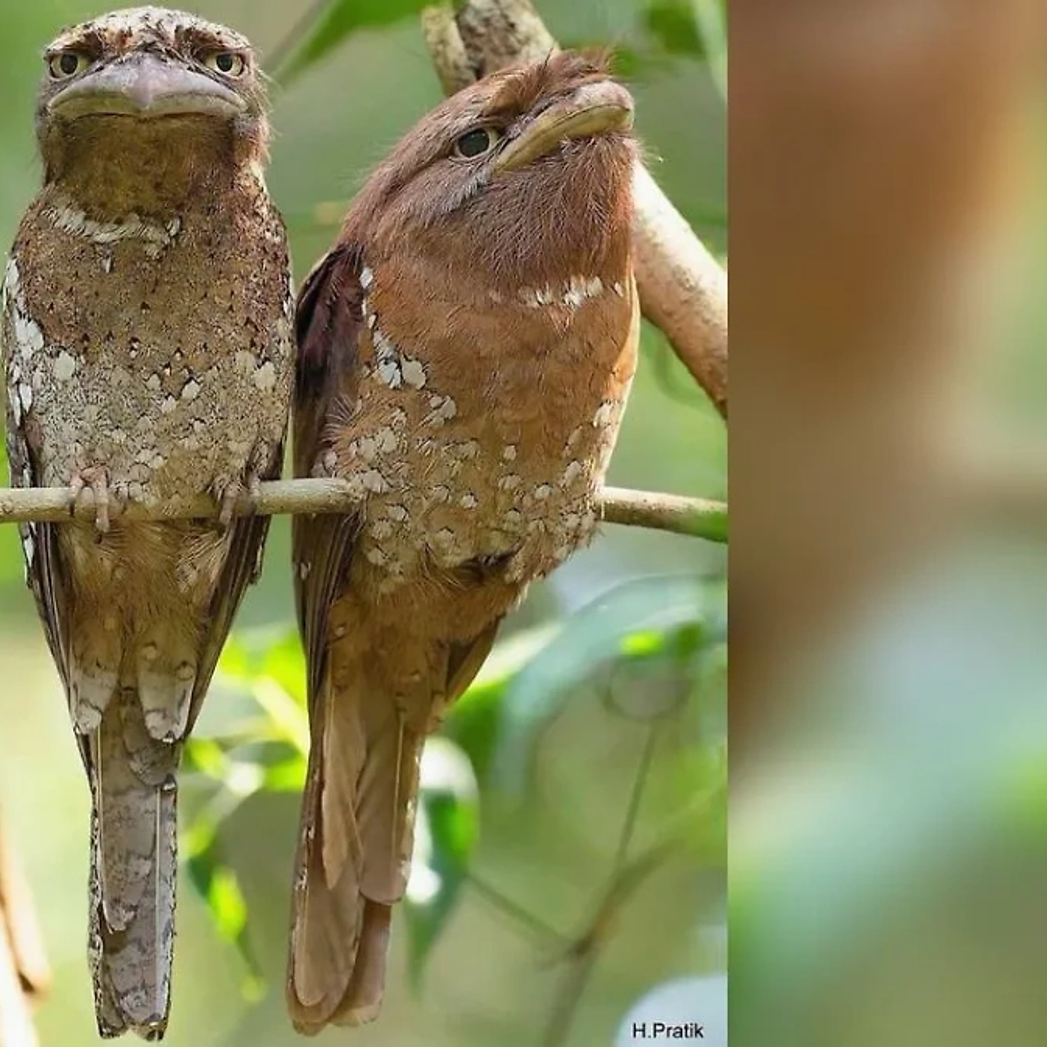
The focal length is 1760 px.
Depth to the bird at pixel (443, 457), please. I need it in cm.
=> 38.9 centimetres
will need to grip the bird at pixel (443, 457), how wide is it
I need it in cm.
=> 6.9 centimetres
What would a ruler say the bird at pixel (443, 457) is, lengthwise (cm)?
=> 22.5 centimetres
